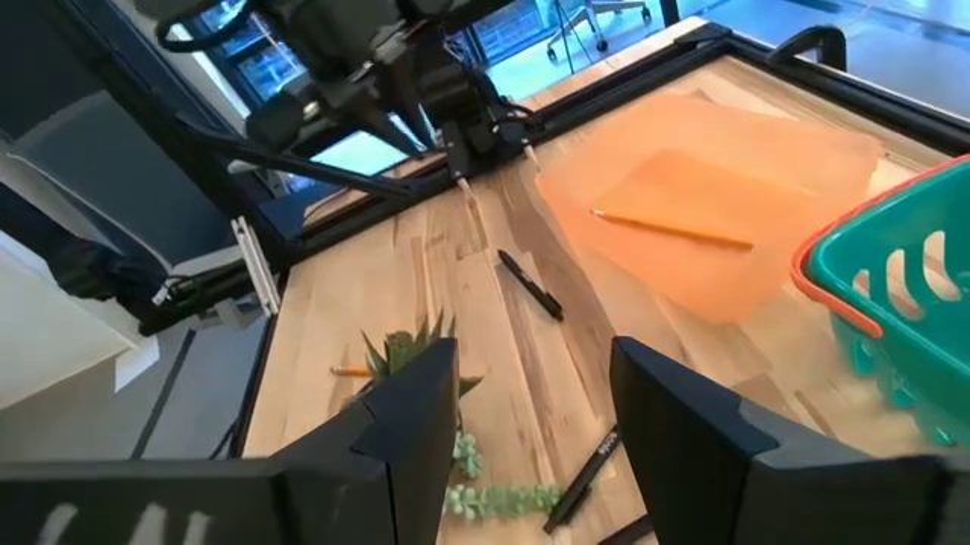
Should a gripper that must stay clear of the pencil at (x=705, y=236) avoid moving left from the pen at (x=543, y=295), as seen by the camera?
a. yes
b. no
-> b
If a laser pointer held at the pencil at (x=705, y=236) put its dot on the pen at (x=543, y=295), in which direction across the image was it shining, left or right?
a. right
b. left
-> b
